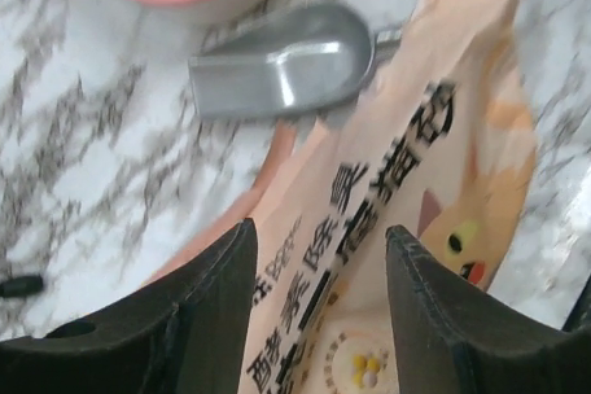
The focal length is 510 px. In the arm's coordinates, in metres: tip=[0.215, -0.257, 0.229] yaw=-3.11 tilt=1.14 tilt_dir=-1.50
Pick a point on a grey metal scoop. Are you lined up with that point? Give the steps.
Grey metal scoop: at (293, 74)
Spot straight below the gripper: (340, 257)
Error right in the image ≈ -0.052 m
Error up in the image ≈ 0.159 m
Image right, in the arm's axes = (cos(yaw), sin(yaw)) = (cos(-3.11), sin(-3.11)) = (-1.000, -0.032)
Image up, in the arm's axes = (-sin(yaw), cos(yaw)) = (0.032, -1.000)
Move = error right * image right + error up * image up = -0.052 * (-1.000, -0.032) + 0.159 * (0.032, -1.000) = (0.057, -0.157) m
Target = tip + move = (0.215, -0.257) + (0.057, -0.157) = (0.272, -0.414) m
Distance to move = sqrt(0.057^2 + (-0.157)^2) = 0.167 m
Lined up (within 0.02 m)? 0.167 >= 0.02, so no
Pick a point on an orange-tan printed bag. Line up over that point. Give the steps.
Orange-tan printed bag: at (442, 115)
Spot straight below the gripper: (340, 257)
Error right in the image ≈ 0.045 m
Error up in the image ≈ 0.060 m
Image right, in the arm's axes = (cos(yaw), sin(yaw)) = (cos(-3.11), sin(-3.11)) = (-1.000, -0.032)
Image up, in the arm's axes = (-sin(yaw), cos(yaw)) = (0.032, -1.000)
Move = error right * image right + error up * image up = 0.045 * (-1.000, -0.032) + 0.060 * (0.032, -1.000) = (-0.043, -0.061) m
Target = tip + move = (0.215, -0.257) + (-0.043, -0.061) = (0.172, -0.318) m
Distance to move = sqrt((-0.043)^2 + (-0.061)^2) = 0.075 m
Lined up before the move (within 0.02 m)? 0.075 >= 0.02, so no
